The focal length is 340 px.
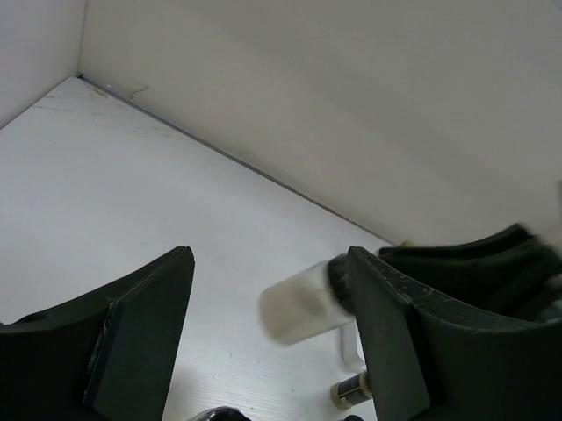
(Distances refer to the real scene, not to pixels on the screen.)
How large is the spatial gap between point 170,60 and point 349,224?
0.542 m

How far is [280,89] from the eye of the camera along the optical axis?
671mm

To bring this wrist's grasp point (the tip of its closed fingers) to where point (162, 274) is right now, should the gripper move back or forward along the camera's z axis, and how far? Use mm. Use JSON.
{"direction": "back", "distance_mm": 39}

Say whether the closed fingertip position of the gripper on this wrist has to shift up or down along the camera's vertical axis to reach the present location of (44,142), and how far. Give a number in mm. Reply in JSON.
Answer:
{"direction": "up", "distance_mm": 129}

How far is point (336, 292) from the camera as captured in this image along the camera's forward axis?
0.988 feet

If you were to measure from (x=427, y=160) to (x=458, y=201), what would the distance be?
0.164 metres

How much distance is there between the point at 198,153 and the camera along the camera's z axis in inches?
28.16

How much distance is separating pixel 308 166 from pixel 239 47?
0.294 meters

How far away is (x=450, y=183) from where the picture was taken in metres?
0.813

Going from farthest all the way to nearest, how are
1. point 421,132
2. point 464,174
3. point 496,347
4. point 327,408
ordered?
point 464,174 → point 421,132 → point 327,408 → point 496,347

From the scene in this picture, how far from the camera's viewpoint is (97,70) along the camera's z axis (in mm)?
662

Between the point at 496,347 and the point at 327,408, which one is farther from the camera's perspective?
the point at 327,408

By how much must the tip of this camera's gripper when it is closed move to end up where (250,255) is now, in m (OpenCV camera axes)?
(-0.053, 0.056, 0.469)

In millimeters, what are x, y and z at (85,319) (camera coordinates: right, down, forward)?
(-41, 22, 71)

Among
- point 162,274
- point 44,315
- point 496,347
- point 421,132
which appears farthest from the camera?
point 421,132

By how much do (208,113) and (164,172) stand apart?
0.171 metres

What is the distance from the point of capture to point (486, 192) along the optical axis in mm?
827

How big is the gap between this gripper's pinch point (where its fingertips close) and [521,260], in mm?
192

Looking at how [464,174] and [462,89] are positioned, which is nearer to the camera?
[462,89]

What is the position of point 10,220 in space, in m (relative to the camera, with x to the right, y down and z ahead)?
(-0.343, 0.006, 0.426)

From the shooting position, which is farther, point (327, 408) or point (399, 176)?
point (399, 176)

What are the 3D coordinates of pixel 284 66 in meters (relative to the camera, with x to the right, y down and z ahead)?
(0.003, -0.280, 0.641)

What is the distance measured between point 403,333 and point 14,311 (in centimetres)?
44.2

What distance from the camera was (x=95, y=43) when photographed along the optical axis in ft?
2.058

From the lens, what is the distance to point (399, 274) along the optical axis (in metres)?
0.106

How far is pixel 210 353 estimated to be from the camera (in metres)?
0.468

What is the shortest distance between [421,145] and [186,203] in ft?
1.664
